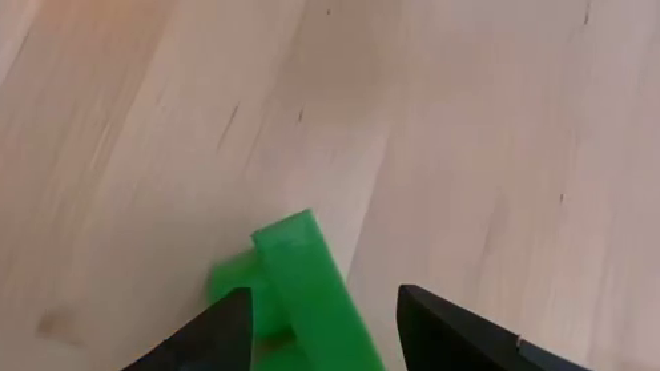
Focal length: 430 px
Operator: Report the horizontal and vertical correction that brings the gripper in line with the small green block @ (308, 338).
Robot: left 3 millimetres and down 10 millimetres
